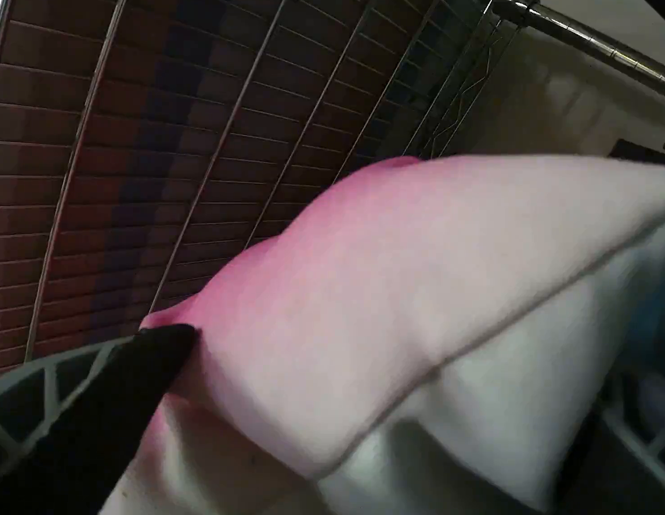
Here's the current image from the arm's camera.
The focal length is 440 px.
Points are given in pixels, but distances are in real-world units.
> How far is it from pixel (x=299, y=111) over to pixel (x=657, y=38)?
44.4 cm
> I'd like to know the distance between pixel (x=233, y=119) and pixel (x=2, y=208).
14.8 cm
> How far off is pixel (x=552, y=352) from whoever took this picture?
6.5 cm
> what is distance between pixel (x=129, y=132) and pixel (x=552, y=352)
24.5 cm
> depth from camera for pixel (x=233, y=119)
28.8 cm
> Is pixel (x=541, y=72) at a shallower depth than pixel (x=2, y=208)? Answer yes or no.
No
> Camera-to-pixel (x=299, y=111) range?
33.1 cm
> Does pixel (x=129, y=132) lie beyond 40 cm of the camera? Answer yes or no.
No
